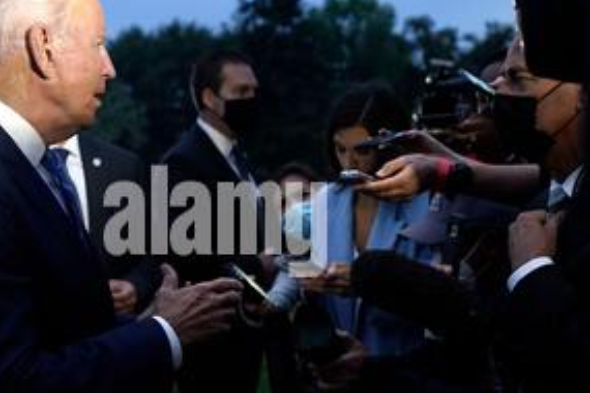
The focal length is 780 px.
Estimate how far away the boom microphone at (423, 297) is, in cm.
220.5
